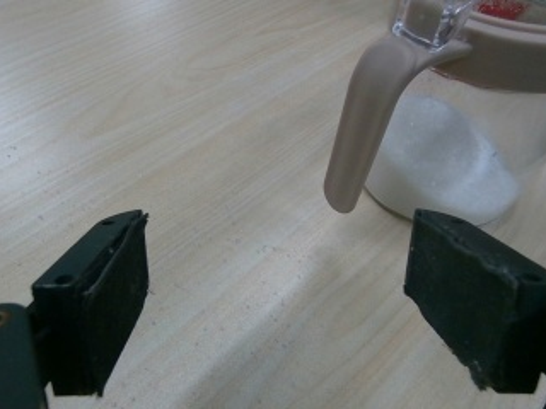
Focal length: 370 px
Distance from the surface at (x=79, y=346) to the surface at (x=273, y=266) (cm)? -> 10.7 centimeters
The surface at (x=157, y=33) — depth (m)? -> 0.293 meters
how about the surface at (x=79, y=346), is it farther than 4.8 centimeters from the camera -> Yes
